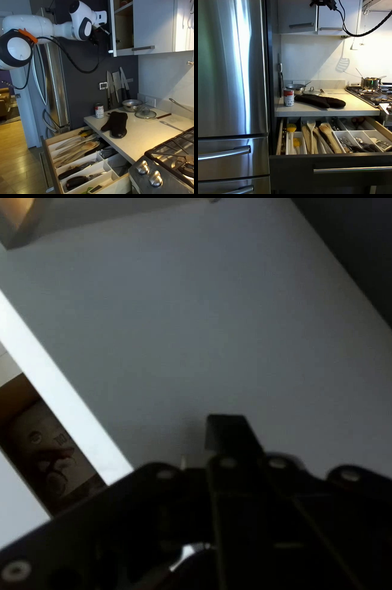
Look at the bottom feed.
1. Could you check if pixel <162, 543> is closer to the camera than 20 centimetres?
yes
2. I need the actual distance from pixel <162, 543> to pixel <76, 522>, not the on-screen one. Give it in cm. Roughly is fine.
3 centimetres
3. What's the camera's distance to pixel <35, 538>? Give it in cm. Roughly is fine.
9 centimetres
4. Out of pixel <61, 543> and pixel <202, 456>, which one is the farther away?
pixel <202, 456>
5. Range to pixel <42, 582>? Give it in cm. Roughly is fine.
8 centimetres
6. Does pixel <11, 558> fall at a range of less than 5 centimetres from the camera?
no
